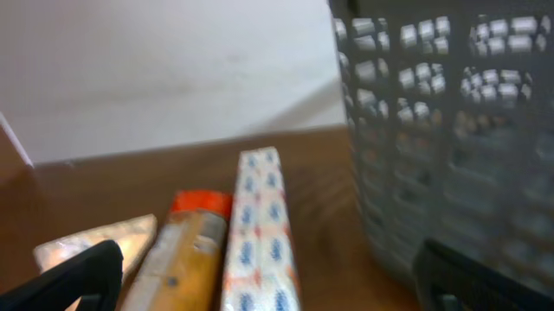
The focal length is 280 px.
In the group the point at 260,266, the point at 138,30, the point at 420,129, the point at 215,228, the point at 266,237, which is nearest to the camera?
the point at 420,129

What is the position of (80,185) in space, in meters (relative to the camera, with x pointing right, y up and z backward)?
(-0.378, -0.056, -0.532)

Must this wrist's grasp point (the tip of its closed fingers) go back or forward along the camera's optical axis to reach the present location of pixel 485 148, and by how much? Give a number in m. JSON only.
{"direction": "forward", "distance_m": 0.050}

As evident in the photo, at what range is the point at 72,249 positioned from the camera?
0.33 m

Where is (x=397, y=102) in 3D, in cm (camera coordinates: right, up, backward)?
(7.5, 3.4, -17.5)

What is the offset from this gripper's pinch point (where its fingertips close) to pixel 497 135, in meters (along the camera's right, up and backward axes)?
(0.110, 0.044, -0.043)

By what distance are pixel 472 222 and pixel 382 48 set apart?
0.12 metres

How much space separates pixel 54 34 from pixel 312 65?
1.640ft

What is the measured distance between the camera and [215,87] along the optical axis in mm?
585

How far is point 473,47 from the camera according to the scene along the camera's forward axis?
0.419 ft

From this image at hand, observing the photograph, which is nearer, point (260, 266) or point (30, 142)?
point (260, 266)

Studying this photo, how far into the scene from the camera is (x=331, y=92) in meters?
0.60

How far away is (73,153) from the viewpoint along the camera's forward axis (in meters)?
0.64

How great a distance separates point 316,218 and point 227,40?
0.38m

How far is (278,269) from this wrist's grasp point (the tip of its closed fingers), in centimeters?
13.9

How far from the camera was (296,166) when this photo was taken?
49.8 cm

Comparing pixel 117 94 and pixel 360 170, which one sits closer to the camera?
pixel 360 170

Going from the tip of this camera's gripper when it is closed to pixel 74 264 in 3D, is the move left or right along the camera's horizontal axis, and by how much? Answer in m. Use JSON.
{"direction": "left", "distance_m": 0.051}

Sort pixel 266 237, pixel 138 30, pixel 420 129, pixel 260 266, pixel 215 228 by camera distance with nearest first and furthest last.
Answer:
pixel 420 129
pixel 260 266
pixel 266 237
pixel 215 228
pixel 138 30

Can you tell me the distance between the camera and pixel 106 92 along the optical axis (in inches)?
22.85

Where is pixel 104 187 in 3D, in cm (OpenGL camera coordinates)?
(-32.3, -5.7, -51.8)

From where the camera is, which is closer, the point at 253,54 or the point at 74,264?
the point at 74,264

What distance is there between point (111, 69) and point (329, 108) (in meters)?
0.46

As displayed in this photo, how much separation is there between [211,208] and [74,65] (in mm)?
446

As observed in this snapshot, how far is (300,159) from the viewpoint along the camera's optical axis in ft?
1.70

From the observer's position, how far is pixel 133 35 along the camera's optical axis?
0.53 metres

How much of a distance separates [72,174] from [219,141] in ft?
1.01
